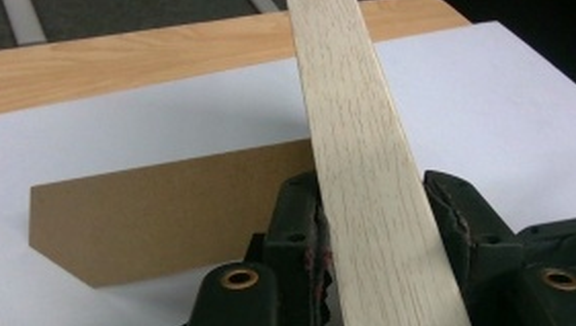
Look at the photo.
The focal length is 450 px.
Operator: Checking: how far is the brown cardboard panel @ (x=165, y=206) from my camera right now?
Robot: That's 24.8cm.
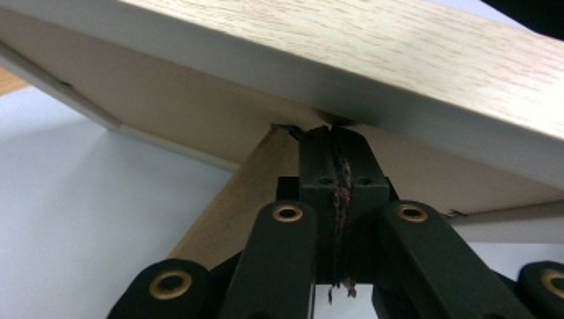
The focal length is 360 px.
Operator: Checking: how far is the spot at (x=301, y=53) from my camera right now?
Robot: That's 7.1cm.
